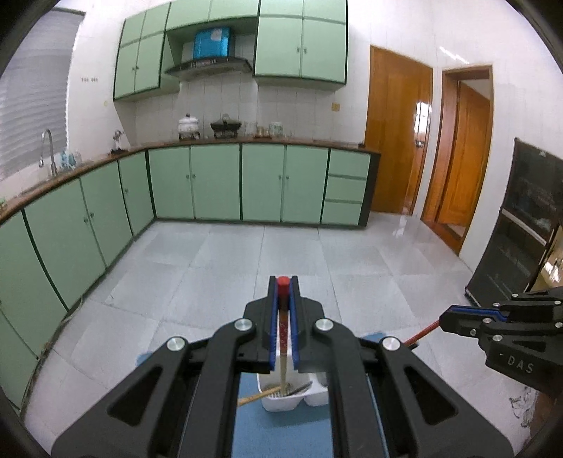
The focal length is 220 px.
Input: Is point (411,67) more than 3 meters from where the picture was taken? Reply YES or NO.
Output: NO
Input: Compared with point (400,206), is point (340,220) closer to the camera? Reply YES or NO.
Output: YES
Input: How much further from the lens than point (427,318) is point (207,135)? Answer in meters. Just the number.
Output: 1.02
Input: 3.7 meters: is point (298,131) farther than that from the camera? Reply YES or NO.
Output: NO
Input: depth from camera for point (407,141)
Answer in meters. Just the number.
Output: 2.10
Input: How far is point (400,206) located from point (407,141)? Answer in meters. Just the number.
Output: 0.84
